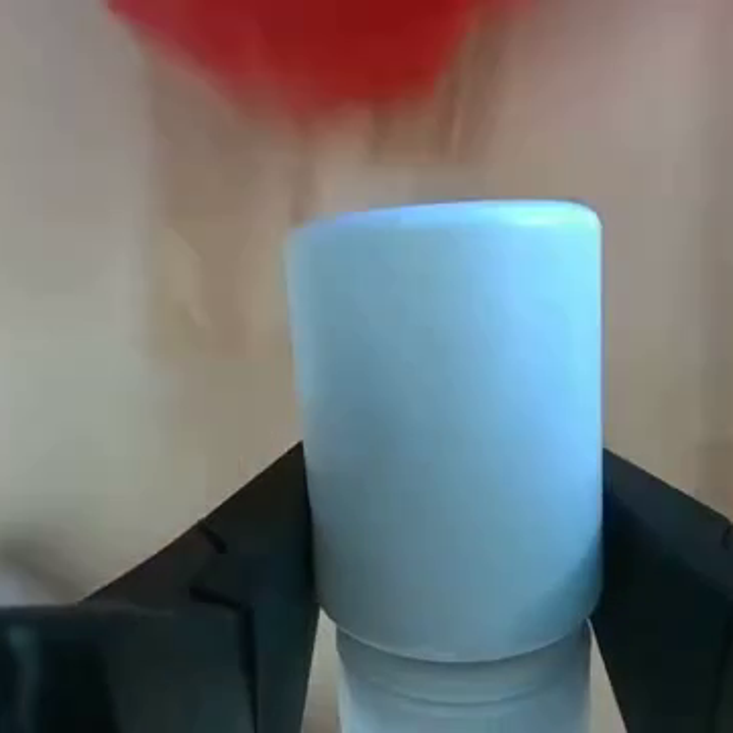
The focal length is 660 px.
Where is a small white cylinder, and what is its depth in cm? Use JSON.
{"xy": [444, 416], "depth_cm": 7.1}
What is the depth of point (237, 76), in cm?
14.3
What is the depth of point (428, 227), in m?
0.07
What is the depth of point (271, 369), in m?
0.15
